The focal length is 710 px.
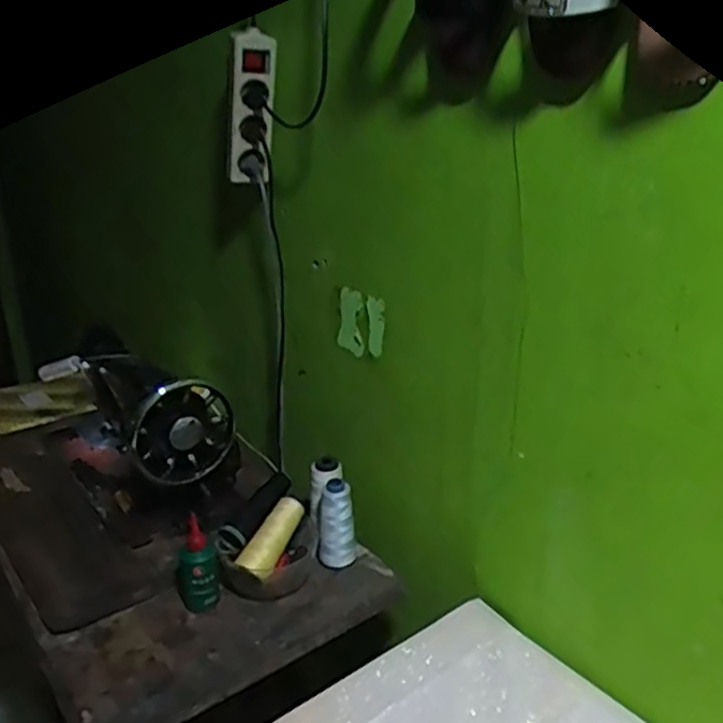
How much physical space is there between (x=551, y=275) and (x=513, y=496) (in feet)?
0.817

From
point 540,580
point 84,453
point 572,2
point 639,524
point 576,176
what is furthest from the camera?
point 84,453

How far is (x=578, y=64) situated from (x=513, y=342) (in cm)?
25.1

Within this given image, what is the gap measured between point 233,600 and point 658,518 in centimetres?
48.0

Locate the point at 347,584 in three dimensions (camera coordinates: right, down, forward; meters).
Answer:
(-0.018, 0.272, 0.863)

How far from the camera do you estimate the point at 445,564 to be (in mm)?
840

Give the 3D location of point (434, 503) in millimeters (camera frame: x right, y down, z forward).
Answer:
(89, 173, 859)

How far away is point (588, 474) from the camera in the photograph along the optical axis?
679mm

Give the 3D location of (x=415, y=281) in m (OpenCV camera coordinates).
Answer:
(0.060, -0.088, 0.780)

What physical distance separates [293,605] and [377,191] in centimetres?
48.5

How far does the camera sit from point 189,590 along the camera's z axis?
79.1 centimetres

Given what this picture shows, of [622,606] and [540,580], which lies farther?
[540,580]

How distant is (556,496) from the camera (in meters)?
0.712

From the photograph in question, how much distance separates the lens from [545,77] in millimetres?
574

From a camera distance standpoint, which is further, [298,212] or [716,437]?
[298,212]

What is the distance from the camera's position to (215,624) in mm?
803

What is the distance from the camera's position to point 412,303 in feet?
2.627

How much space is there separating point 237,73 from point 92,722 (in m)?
0.701

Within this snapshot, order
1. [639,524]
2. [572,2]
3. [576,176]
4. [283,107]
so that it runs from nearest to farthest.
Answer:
1. [572,2]
2. [576,176]
3. [639,524]
4. [283,107]

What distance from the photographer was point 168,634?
786 mm

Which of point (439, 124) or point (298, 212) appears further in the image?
point (298, 212)

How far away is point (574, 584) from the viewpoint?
0.711m

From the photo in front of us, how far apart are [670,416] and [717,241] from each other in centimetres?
14.3
